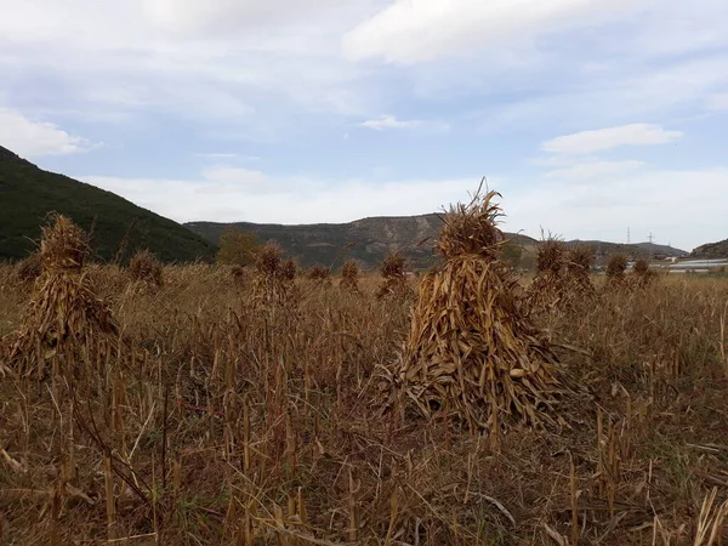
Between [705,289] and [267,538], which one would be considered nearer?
[267,538]

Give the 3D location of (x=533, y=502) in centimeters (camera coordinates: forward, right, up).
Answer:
(268, 81, -110)

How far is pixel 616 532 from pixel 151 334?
5194 mm

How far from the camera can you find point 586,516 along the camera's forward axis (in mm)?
2467

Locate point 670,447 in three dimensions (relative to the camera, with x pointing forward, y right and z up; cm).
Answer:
(327, 179, -102)

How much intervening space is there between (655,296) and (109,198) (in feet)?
189

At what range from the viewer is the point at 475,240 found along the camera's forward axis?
3.93 meters

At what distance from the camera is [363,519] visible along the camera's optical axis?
245 cm

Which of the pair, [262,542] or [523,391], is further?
[523,391]

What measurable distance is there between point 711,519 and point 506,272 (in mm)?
2156

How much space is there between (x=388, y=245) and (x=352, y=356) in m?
4.17

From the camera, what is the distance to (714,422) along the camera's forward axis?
12.2 feet

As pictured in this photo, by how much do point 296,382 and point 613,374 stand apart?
2.75 metres

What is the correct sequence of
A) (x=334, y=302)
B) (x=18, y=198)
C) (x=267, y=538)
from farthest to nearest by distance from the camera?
(x=18, y=198) → (x=334, y=302) → (x=267, y=538)

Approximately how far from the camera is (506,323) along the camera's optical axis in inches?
150

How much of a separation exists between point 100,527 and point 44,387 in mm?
2422

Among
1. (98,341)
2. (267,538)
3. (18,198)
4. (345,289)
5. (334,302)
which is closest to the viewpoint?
(267,538)

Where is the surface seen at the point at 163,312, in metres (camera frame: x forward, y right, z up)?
(7.14, -2.57, -0.50)

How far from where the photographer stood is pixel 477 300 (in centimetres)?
383

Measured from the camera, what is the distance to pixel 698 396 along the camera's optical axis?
4.32 meters

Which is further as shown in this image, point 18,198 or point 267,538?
point 18,198

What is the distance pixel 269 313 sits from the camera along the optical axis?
6.05 meters

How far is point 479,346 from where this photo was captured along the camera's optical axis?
12.3 feet
